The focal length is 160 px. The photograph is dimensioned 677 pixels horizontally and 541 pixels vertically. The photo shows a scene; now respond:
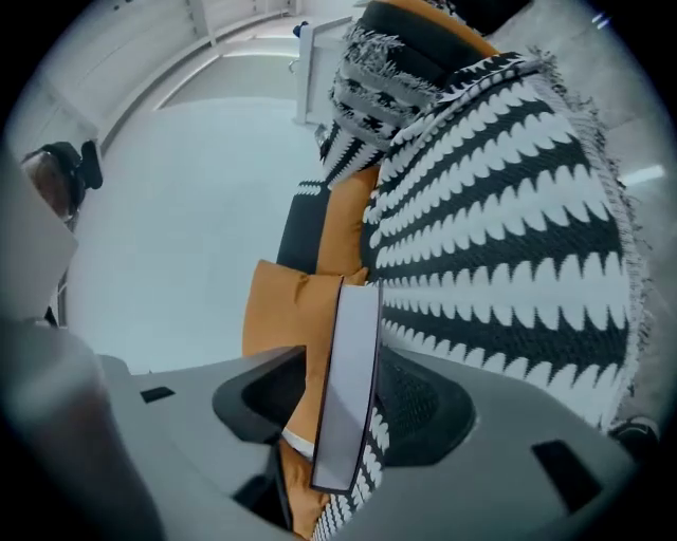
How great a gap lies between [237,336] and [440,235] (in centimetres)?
73.9

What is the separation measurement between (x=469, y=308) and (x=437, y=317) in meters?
0.039

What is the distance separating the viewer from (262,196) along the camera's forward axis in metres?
0.629

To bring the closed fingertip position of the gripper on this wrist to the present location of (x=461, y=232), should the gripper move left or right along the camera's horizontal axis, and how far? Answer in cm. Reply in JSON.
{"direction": "right", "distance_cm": 12.9}

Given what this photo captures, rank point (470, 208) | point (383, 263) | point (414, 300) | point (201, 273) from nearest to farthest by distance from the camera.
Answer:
1. point (470, 208)
2. point (414, 300)
3. point (383, 263)
4. point (201, 273)

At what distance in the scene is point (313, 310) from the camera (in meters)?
0.340

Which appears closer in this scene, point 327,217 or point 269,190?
point 327,217

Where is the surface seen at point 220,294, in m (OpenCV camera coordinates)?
(-0.492, 0.101, 0.565)

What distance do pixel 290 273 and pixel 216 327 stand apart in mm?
455

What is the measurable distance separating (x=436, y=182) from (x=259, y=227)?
641mm

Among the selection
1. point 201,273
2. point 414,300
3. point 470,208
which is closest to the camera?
point 470,208

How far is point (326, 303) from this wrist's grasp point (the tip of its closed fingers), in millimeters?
234

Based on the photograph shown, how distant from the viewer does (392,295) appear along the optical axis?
0.237 meters

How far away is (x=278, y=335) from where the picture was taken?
1.174 feet

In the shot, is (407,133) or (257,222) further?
(257,222)

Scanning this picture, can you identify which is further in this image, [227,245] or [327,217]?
[227,245]

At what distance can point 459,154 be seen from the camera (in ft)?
0.459

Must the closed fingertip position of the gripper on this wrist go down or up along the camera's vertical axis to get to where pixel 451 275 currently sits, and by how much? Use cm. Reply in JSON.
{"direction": "up", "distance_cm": 4.7}

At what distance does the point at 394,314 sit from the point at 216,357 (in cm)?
75.3

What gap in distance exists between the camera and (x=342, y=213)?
1.446 feet

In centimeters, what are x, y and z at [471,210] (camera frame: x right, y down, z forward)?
(12.8, -5.8, 12.7)

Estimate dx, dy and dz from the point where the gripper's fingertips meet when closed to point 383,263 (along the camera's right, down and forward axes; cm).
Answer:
(8.1, -6.4, 16.7)

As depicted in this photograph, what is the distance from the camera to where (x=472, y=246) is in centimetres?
12.5

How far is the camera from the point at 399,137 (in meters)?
0.218

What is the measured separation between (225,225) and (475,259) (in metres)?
0.792

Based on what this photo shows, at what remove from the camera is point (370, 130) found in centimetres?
28.4

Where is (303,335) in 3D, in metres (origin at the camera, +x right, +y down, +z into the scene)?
(-0.083, 0.144, 0.332)
